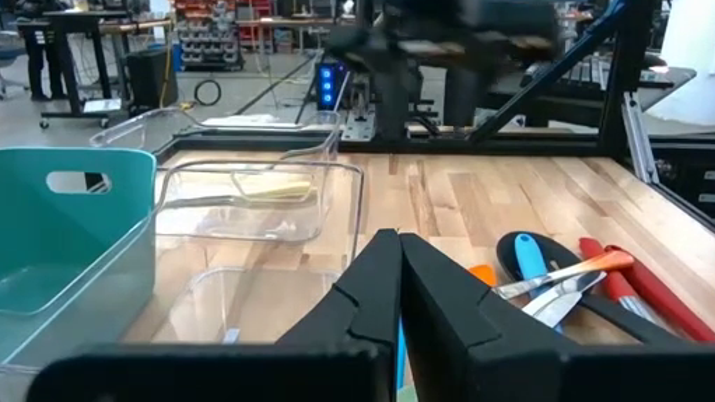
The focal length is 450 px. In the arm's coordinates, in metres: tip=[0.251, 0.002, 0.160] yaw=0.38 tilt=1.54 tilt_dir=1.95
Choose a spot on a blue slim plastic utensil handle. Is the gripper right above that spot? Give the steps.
Blue slim plastic utensil handle: pixel (531, 262)
Where the gripper would land: below the image
Offset right in the image ≈ 0.145 m
Offset up in the image ≈ 0.259 m
Image right, in the arm's axes = (cos(yaw), sin(yaw)) = (cos(0.38), sin(0.38)) = (0.929, 0.371)
Image up, in the arm's axes = (-sin(yaw), cos(yaw)) = (-0.371, 0.929)
Move = offset right * image right + offset up * image up = 0.145 * (0.929, 0.371) + 0.259 * (-0.371, 0.929) = (0.039, 0.294) m
Goal = tip + move = (0.251, 0.002) + (0.039, 0.294) = (0.290, 0.296) m
Distance to move = sqrt(0.039^2 + 0.294^2) = 0.297 m
Lined up (within 0.02 m)? 0.297 >= 0.02, so no
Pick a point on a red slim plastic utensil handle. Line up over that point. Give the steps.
Red slim plastic utensil handle: pixel (665, 301)
Where the gripper would land: below the image
Offset right in the image ≈ 0.240 m
Offset up in the image ≈ 0.210 m
Image right, in the arm's axes = (cos(yaw), sin(yaw)) = (cos(0.38), sin(0.38)) = (0.929, 0.371)
Image up, in the arm's axes = (-sin(yaw), cos(yaw)) = (-0.371, 0.929)
Move = offset right * image right + offset up * image up = 0.240 * (0.929, 0.371) + 0.210 * (-0.371, 0.929) = (0.145, 0.284) m
Goal = tip + move = (0.251, 0.002) + (0.145, 0.284) = (0.396, 0.286) m
Distance to move = sqrt(0.145^2 + 0.284^2) = 0.319 m
Lined up before moving (within 0.02 m)? 0.319 >= 0.02, so no
